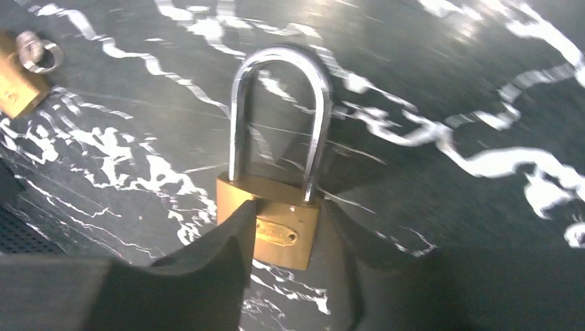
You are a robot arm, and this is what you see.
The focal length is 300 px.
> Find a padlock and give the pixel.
(276, 231)
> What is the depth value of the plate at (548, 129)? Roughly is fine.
I don't see a plate.
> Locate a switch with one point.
There isn't a switch in this view.
